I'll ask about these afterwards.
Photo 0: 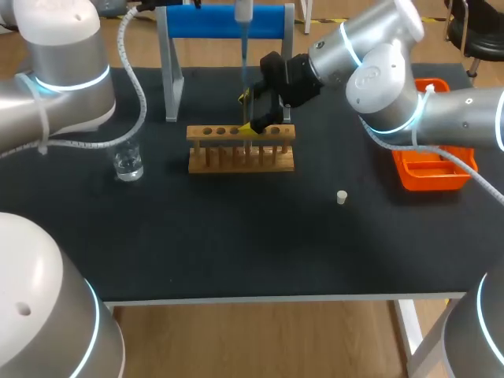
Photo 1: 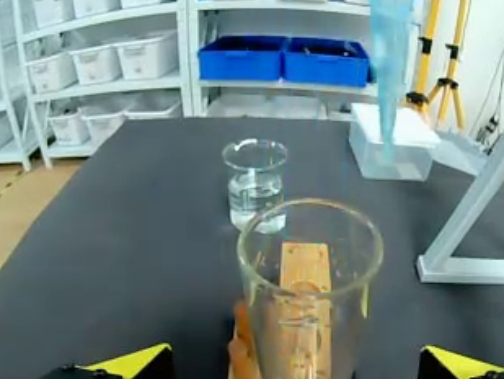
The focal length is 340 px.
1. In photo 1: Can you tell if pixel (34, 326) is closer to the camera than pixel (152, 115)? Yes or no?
Yes.
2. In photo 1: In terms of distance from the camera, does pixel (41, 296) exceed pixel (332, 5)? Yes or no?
No.
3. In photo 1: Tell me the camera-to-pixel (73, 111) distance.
7.1 feet.
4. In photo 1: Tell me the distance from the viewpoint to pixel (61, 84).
6.1 feet.
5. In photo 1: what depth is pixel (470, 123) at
6.9 feet.
